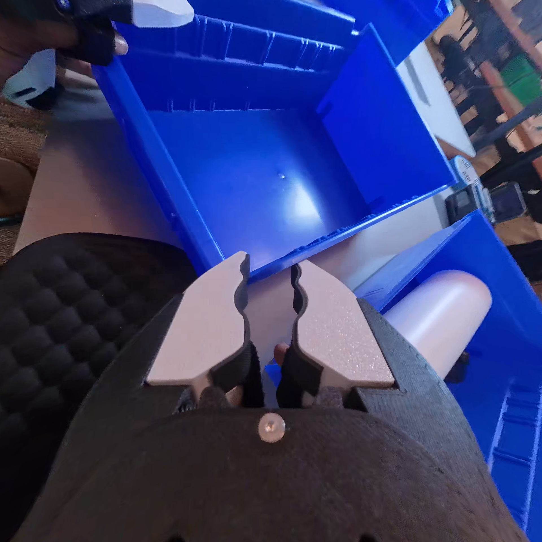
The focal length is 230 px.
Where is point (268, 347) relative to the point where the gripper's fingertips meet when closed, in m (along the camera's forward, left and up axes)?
(0.062, 0.000, -0.077)

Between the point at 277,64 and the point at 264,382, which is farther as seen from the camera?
the point at 277,64

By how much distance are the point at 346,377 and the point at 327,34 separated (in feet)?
1.09

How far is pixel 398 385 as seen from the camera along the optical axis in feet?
0.21

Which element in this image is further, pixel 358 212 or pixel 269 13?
pixel 358 212

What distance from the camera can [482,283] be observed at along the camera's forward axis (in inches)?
9.47

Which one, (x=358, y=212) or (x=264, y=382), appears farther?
(x=358, y=212)

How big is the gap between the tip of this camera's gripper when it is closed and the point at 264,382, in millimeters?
115

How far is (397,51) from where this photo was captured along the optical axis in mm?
458

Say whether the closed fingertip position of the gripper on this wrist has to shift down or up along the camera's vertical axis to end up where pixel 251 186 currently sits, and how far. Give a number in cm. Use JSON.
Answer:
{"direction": "up", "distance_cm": 8.4}

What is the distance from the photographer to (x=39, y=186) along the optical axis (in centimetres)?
16.6

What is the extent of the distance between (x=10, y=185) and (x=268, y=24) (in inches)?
38.04

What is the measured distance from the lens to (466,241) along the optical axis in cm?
27.5

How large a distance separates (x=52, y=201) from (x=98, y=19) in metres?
0.12

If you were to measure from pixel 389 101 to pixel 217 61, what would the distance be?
20.1cm

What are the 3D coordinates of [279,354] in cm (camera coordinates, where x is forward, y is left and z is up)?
(18.8, -0.7, -6.9)

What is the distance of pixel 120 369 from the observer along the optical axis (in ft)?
0.21

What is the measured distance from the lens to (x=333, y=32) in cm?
24.2

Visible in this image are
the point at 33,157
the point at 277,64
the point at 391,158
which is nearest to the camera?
the point at 277,64

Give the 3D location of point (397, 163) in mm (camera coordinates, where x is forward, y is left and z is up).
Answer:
(288, -161, 137)

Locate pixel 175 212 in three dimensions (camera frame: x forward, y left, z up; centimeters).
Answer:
(14.1, 6.0, 3.6)

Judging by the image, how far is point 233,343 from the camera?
0.242 feet

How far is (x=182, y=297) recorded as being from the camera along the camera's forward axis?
0.303 feet

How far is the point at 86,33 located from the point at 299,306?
0.20m

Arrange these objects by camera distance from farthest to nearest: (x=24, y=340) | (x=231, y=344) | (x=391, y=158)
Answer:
(x=391, y=158) → (x=24, y=340) → (x=231, y=344)

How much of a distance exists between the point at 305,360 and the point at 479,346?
1.241 ft

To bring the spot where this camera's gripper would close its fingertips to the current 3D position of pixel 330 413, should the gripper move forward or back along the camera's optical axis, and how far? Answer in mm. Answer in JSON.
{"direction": "back", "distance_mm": 92}
